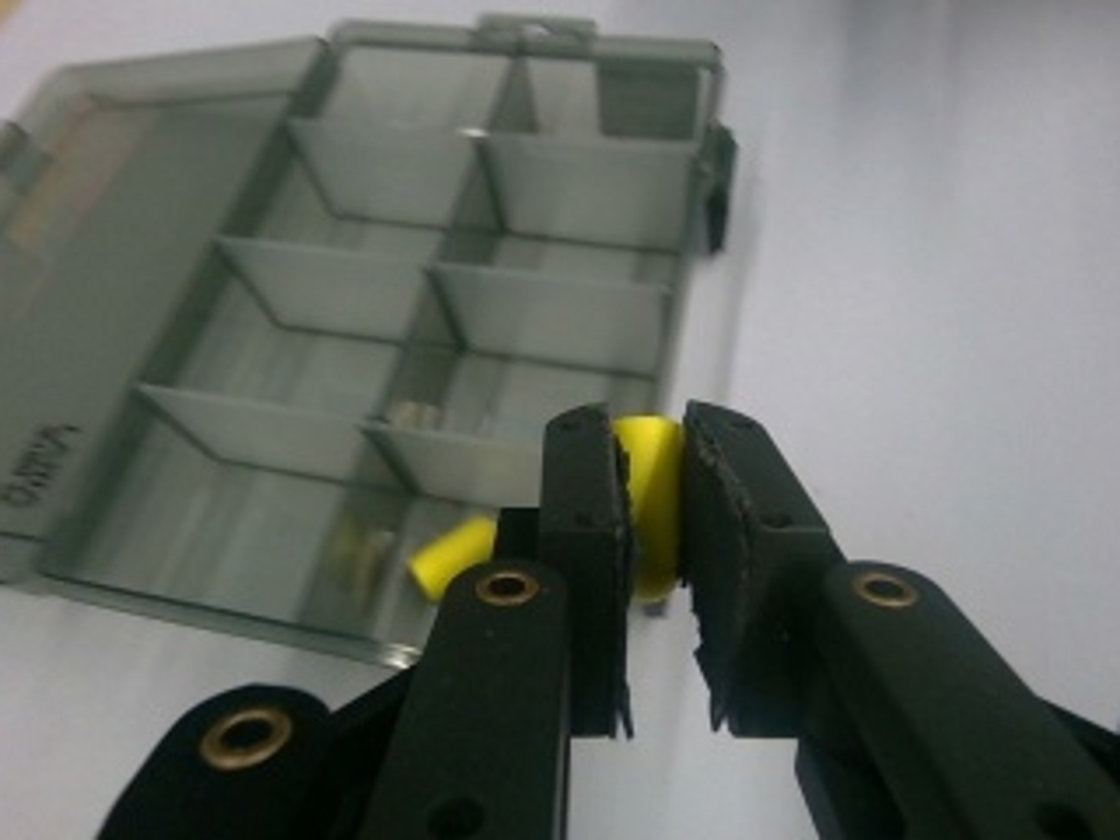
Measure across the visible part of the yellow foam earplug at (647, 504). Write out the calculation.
True span ≈ 2.2 cm
Endpoints: (647, 418), (647, 600)
Apparent span = 600 − 418 = 182 px
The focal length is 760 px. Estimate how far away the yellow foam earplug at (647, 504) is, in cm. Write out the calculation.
Depth = focal length × true span ÷ apparent span = 760 × 2.2 ÷ 182 = 9.2 cm
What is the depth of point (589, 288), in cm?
19.7
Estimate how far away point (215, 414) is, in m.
0.193
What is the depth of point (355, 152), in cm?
23.8
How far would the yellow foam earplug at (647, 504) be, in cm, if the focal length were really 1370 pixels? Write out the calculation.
Depth = focal length × true span ÷ apparent span = 1370 × 2.2 ÷ 182 = 16.6 cm
